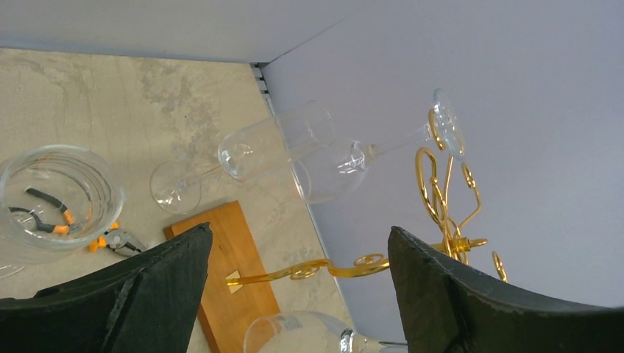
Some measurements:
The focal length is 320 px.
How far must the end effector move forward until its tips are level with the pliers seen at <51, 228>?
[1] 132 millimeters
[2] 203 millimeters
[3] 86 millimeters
3
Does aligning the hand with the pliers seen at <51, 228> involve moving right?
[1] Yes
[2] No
2
